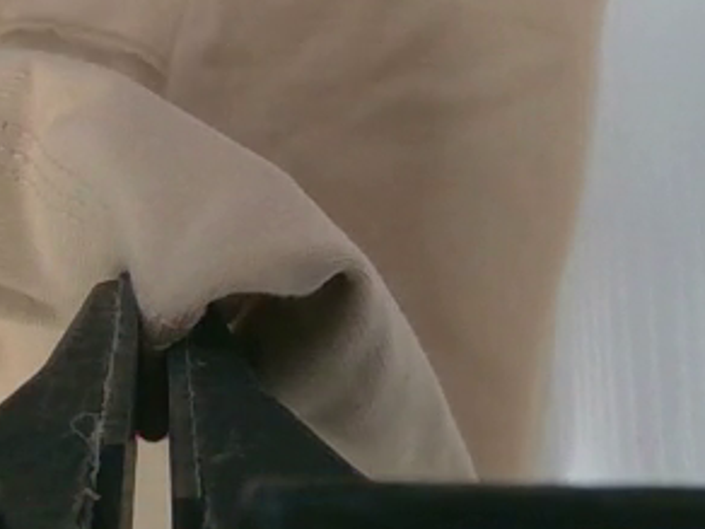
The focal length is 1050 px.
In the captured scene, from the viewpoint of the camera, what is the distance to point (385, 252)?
27.0cm

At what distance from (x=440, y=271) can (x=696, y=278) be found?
0.188ft

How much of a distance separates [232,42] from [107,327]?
0.173 m

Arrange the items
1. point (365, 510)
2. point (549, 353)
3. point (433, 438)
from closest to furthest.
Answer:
point (365, 510), point (433, 438), point (549, 353)

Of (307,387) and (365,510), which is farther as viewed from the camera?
(307,387)

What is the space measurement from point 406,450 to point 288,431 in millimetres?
68

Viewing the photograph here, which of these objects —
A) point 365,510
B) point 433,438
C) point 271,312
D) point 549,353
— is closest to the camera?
point 365,510

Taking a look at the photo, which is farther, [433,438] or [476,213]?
[476,213]

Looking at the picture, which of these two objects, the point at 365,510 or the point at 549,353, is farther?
the point at 549,353

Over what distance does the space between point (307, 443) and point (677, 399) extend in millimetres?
180

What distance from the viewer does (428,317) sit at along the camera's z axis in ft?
0.877

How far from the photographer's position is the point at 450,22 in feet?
0.870

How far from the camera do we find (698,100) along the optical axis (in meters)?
0.252

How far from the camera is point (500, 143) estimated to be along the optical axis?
10.35 inches

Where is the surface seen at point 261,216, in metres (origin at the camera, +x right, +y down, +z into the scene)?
(-0.012, -0.006, 0.130)

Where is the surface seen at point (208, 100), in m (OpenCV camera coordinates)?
(-0.040, -0.045, 0.282)

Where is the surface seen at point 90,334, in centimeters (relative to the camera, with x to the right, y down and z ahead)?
(-3.1, 0.8, 12.0)

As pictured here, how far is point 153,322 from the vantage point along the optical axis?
0.126 m

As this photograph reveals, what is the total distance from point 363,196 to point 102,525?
0.205 metres

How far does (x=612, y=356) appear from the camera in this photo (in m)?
0.258

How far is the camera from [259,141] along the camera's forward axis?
279mm

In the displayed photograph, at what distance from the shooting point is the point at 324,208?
10.80 inches
